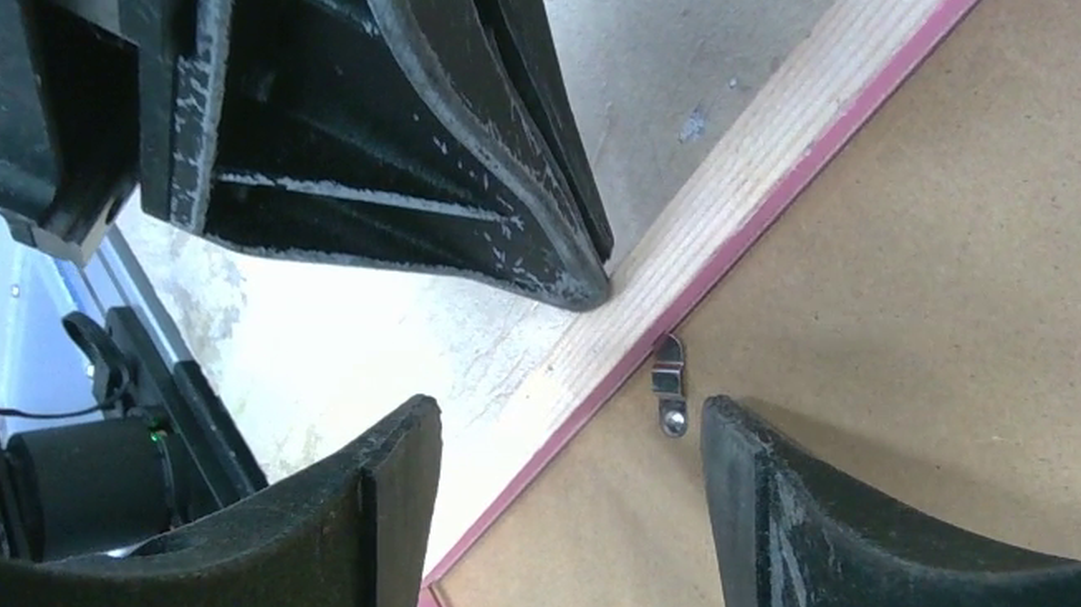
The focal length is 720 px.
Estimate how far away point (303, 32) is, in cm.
9.8
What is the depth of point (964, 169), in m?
0.127
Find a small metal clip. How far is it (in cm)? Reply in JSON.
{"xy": [669, 382], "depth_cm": 16.1}
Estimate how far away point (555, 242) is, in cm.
13.2
